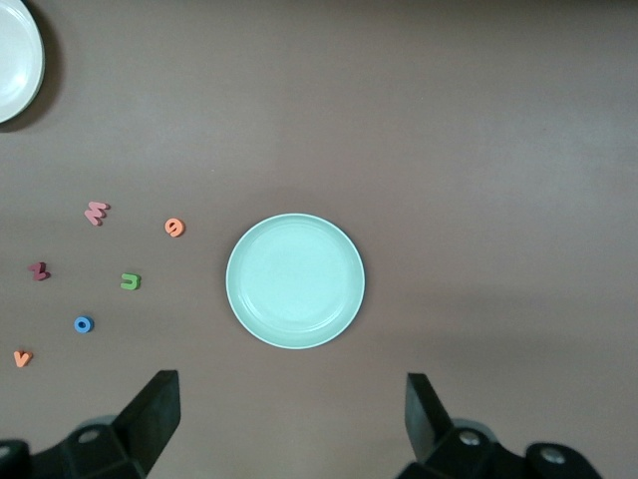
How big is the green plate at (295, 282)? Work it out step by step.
Actual size ≈ 20.0 cm
Opposite edges: (225, 281), (365, 281)
Size in pixels = 365 - 225 = 140 px
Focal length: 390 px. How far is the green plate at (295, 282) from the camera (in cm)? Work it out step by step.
Depth = focal length × actual size / size in pixels = 390 × 20.0 / 140 = 55.7 cm
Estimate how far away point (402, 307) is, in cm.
57.5
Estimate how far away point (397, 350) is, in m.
0.583
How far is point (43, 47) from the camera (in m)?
0.543
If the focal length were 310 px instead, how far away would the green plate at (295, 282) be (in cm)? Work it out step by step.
Depth = focal length × actual size / size in pixels = 310 × 20.0 / 140 = 44.3 cm
